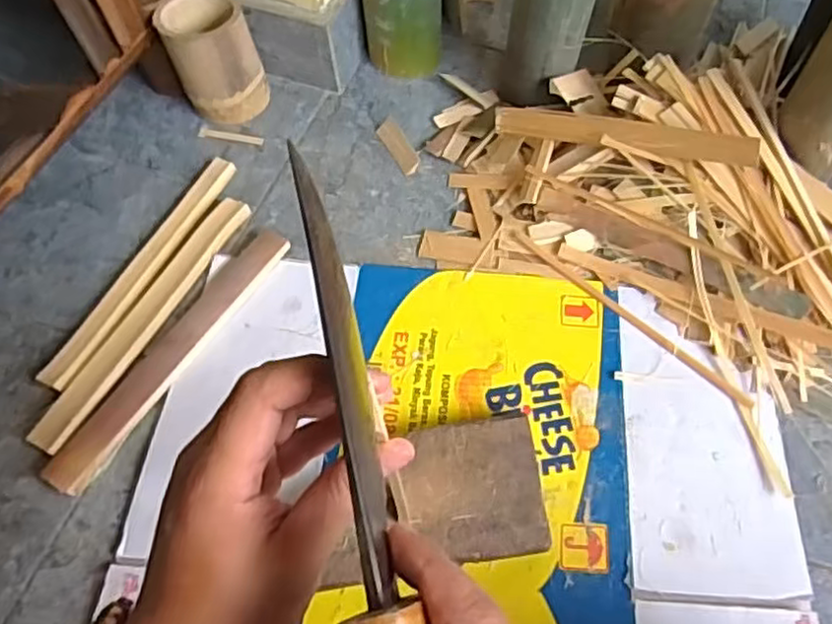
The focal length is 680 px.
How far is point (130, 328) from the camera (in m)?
0.626
